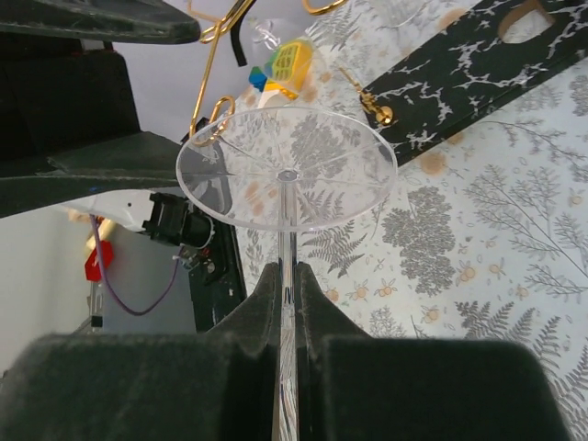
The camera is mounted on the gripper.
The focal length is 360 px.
Identify whichever of point (x=387, y=50) and point (x=550, y=176) lies farther from the camera.
=> point (x=387, y=50)
Kindly provide the distance between point (x=324, y=45) and point (x=550, y=176). (Unit: centimetres) Number only.
=> 44.6
Given point (x=466, y=300) and point (x=180, y=271), return the one closer to the camera.
=> point (x=466, y=300)
